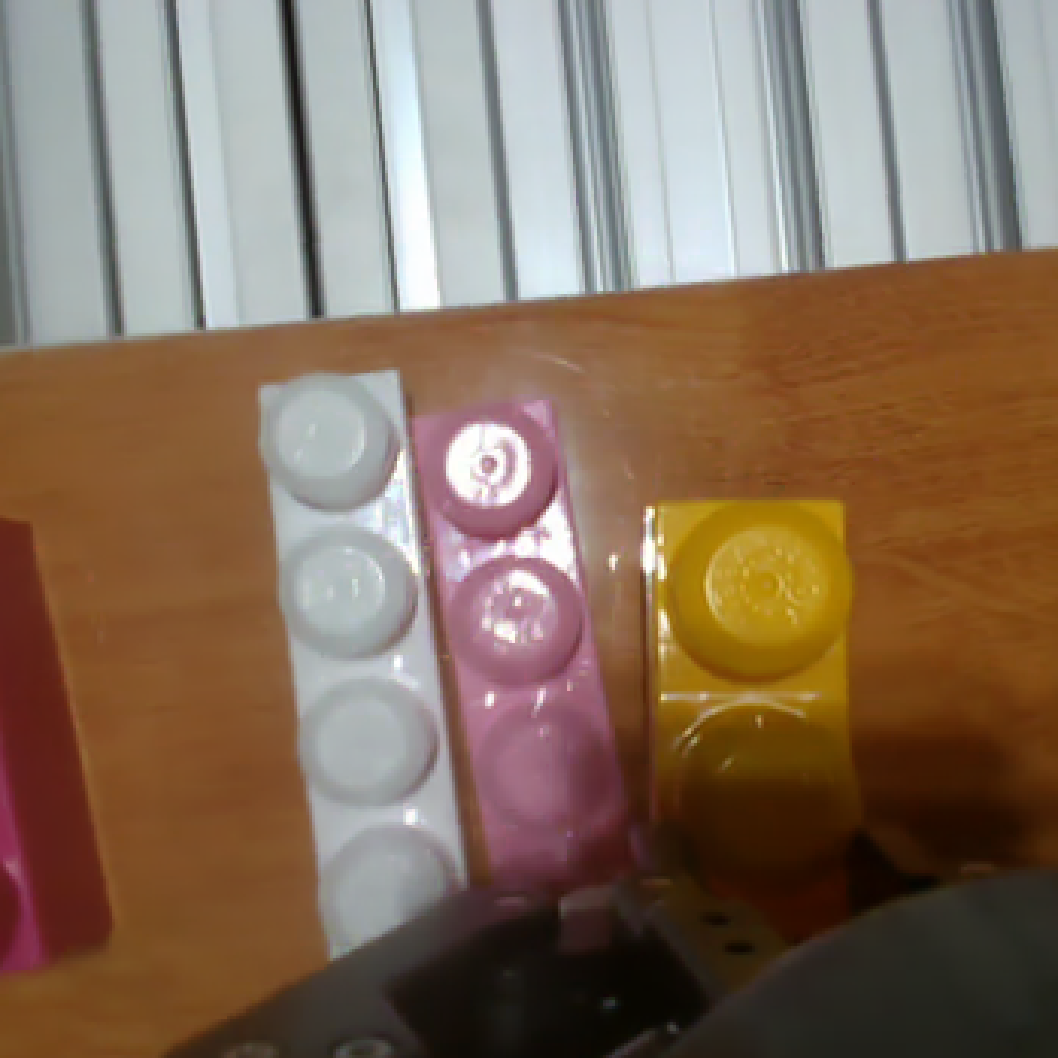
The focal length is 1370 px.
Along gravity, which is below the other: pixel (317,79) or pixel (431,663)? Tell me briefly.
Pixel (317,79) is lower.
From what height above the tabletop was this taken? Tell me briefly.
It's 31.0 cm up.
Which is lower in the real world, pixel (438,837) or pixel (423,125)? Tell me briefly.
Pixel (423,125) is lower.
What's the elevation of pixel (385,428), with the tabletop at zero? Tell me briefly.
Its height is 3.2 cm.
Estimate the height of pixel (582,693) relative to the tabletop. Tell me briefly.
It's 2.5 cm up.
